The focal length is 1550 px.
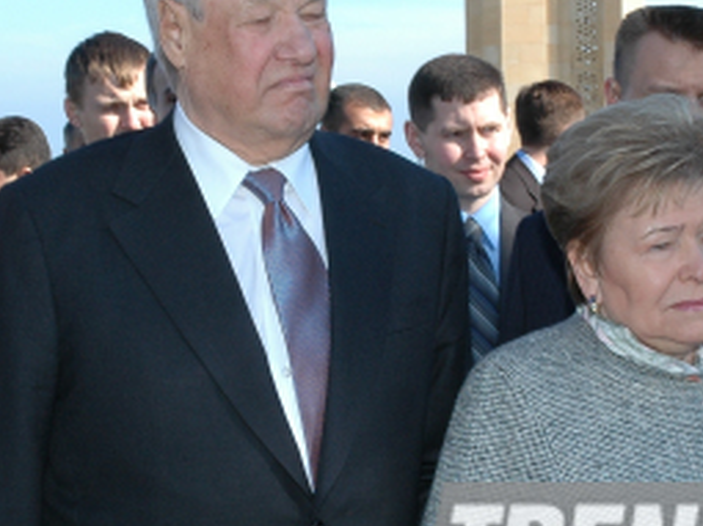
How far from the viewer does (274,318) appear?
252 cm

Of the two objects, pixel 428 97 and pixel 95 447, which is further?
pixel 428 97

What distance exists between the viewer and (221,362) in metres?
2.39

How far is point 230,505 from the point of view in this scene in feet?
7.78

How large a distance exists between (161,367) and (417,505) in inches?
20.3

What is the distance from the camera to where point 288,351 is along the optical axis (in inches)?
98.2

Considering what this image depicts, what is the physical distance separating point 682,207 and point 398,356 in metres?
0.52

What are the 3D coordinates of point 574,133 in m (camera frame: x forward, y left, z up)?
(2.47, -0.35, 0.21)

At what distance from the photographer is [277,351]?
249cm

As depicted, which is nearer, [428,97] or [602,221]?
[602,221]

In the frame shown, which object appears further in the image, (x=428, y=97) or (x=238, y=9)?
(x=428, y=97)

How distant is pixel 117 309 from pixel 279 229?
1.04 ft

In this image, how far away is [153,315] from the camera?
95.7 inches

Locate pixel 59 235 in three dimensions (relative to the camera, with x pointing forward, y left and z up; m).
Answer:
(2.45, 0.46, 0.04)

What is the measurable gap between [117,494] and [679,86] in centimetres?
167

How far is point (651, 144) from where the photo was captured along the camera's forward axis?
7.86ft

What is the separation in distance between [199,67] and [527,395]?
0.77m

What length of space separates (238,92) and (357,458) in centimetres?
62

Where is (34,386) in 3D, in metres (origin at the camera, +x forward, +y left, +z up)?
(2.38, 0.49, -0.19)

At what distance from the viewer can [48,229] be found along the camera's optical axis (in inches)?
96.5

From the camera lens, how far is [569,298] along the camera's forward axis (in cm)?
302
